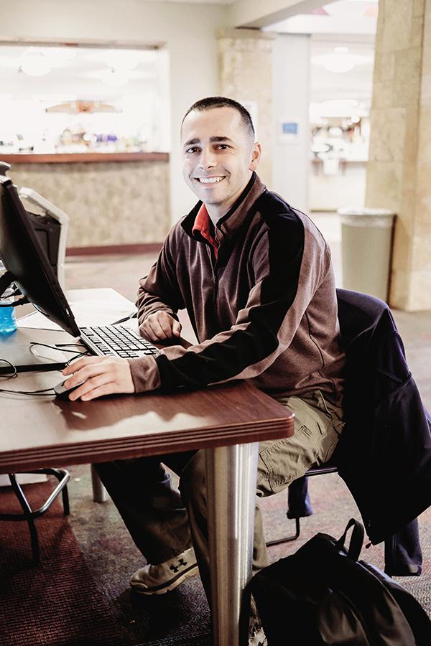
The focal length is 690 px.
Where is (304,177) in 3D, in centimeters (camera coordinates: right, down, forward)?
(118, -192, 904)

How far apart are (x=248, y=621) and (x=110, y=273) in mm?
6265

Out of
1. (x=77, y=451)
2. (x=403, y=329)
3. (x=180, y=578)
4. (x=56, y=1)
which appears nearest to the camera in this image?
(x=77, y=451)

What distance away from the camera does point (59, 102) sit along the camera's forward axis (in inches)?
396

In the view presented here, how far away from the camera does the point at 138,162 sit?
8.63 meters

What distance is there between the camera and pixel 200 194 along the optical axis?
164cm

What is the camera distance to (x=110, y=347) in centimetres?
150

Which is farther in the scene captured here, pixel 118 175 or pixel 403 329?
pixel 118 175

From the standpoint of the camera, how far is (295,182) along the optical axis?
29.6 ft

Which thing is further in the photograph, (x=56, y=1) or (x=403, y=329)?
(x=56, y=1)

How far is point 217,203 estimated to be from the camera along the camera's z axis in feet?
5.33

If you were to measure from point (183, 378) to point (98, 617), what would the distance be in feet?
2.87

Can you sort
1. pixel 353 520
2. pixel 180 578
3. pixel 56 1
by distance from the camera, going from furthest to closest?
pixel 56 1
pixel 180 578
pixel 353 520

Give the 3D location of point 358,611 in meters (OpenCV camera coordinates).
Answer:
(0.27, 0.54, 1.28)

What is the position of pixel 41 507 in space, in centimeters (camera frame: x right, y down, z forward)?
(-58, 62, 230)

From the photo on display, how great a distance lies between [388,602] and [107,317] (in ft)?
3.51

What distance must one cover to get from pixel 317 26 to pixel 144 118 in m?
2.91

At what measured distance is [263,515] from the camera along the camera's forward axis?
2320mm

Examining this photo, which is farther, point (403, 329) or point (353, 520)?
point (403, 329)

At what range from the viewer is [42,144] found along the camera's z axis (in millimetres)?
9656

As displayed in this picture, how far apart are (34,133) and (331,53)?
199 inches

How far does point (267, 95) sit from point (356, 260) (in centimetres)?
347

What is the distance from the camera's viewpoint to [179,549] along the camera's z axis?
174 centimetres
